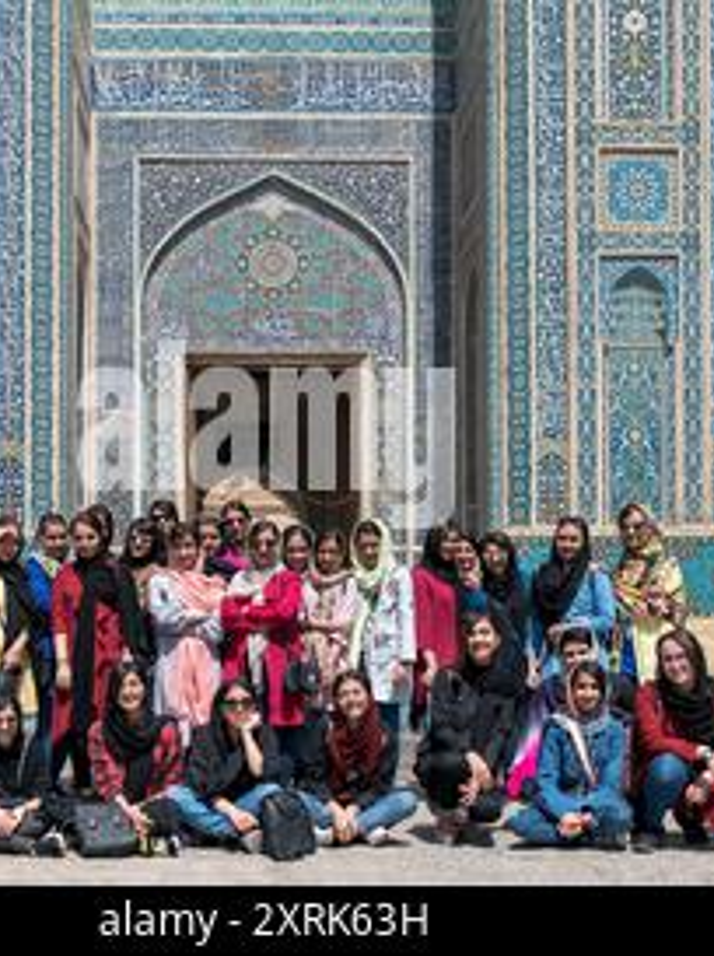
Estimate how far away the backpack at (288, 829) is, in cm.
525.0
